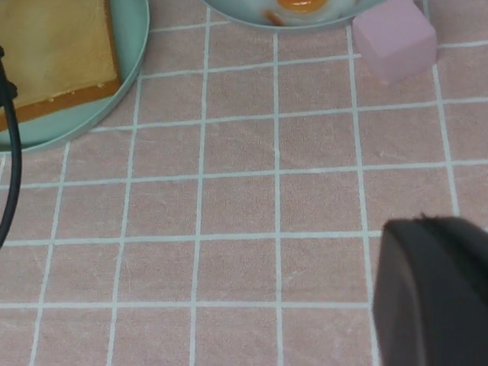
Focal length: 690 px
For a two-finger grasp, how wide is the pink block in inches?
1.6
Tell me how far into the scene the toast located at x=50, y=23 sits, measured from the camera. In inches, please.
20.0
